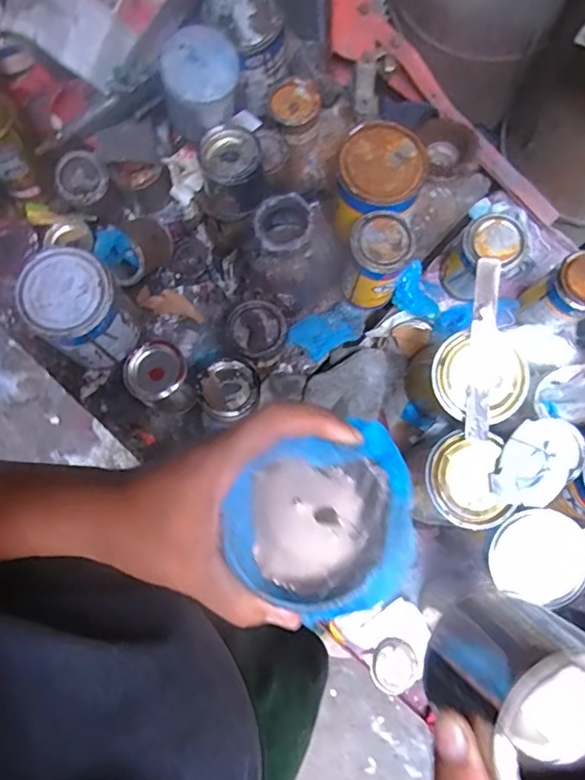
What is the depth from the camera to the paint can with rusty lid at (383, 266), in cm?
66.2
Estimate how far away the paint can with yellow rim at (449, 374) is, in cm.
64.4
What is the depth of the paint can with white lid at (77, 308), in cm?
64.8
